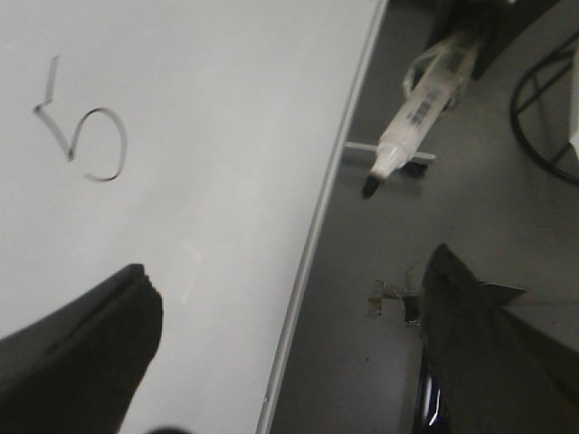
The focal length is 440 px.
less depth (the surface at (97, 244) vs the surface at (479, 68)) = surface at (479, 68)
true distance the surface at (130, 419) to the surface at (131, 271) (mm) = 286
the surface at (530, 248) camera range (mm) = 1151
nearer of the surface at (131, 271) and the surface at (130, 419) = surface at (131, 271)
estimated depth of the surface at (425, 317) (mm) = 108
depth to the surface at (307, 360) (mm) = 1099
